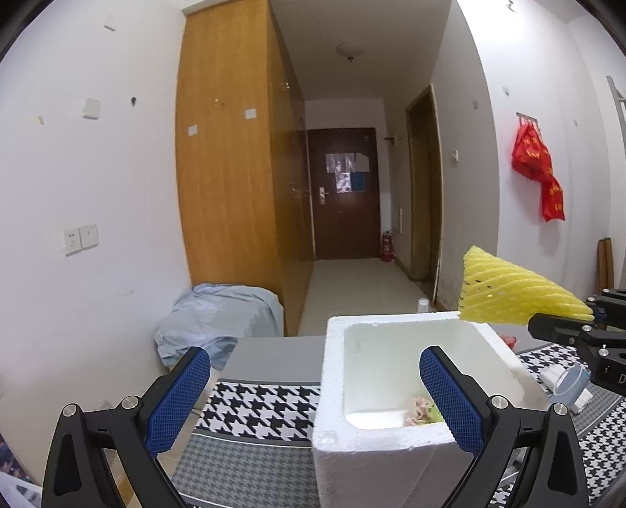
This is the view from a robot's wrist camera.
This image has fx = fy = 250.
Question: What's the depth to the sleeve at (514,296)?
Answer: 12.9 cm, roughly.

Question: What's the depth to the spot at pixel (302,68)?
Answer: 238.3 cm, roughly.

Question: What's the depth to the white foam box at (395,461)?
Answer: 11.0 cm, roughly.

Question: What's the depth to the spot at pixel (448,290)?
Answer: 189.0 cm, roughly.

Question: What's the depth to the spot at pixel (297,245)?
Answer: 219.4 cm, roughly.

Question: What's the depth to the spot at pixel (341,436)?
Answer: 12.3 cm, roughly.

